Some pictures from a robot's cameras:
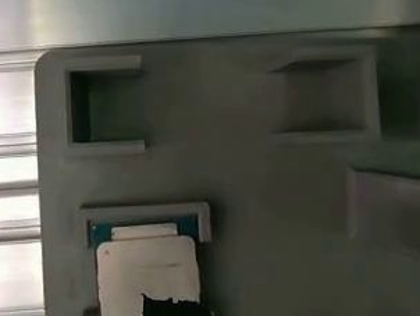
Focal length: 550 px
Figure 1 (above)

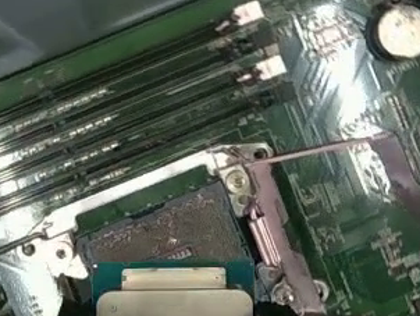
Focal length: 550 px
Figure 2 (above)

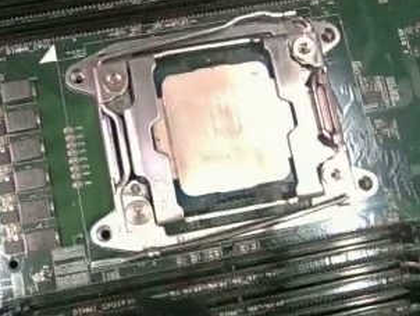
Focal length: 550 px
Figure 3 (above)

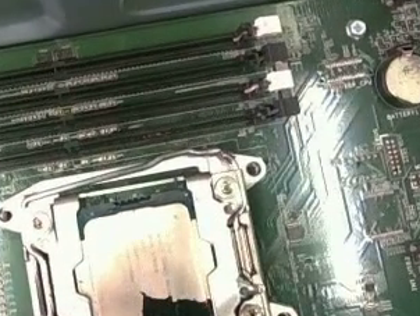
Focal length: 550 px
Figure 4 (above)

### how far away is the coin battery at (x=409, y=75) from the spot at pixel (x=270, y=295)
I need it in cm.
10.0cm

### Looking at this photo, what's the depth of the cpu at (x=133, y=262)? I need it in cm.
20.0cm

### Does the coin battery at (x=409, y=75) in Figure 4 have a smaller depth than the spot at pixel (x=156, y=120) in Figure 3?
no

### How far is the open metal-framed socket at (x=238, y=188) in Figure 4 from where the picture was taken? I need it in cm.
21.0cm

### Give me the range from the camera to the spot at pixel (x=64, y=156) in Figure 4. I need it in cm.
20.5cm

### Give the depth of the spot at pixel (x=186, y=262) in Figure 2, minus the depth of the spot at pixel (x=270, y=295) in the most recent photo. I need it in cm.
-5.4cm

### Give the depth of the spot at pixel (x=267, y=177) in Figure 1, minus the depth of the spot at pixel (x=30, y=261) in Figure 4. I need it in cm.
6.2cm

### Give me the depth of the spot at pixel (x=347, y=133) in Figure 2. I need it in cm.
21.7cm

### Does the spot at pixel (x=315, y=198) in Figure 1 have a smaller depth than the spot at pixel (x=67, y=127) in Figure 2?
no

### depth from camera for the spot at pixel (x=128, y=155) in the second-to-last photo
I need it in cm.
19.1cm

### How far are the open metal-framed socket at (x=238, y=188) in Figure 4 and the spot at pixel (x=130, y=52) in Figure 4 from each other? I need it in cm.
6.6cm

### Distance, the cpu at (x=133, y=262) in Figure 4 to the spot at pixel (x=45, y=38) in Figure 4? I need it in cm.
9.2cm

